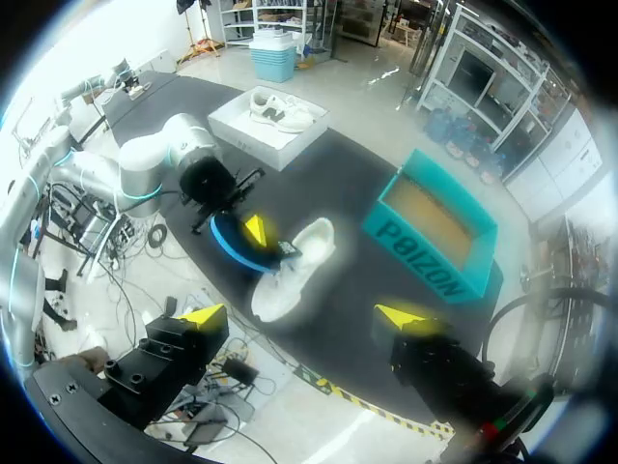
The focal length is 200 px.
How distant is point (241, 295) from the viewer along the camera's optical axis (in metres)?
0.514

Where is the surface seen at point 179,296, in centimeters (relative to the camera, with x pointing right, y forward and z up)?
(-85.7, 118.1, -43.0)

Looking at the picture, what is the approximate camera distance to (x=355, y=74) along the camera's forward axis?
2.390 metres

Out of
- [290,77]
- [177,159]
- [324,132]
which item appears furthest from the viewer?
[290,77]

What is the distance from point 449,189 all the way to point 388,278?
36.7cm

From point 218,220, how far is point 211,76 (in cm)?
357.9

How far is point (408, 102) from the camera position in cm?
215.8

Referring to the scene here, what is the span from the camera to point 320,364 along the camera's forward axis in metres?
0.454

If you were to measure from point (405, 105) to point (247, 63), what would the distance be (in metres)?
2.676

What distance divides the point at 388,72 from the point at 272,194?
376.7 cm

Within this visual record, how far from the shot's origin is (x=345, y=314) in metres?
0.504

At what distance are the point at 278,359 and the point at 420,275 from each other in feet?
3.074

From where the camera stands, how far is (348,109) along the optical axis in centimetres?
198.1

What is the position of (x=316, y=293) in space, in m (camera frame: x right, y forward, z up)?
(0.035, 0.523, -0.156)

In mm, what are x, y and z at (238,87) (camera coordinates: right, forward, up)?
(-882, 2148, 1990)

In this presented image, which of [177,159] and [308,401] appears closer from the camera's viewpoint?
[177,159]

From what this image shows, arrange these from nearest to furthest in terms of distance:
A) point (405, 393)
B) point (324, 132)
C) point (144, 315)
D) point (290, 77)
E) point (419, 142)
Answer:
1. point (405, 393)
2. point (324, 132)
3. point (144, 315)
4. point (419, 142)
5. point (290, 77)

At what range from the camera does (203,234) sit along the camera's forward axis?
57.1 cm

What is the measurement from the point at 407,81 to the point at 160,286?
436.2 centimetres

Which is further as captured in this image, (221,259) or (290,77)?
(290,77)

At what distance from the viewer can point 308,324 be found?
49.3 cm

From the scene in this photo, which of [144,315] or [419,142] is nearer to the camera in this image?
[144,315]

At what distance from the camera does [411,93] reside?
7.251 feet
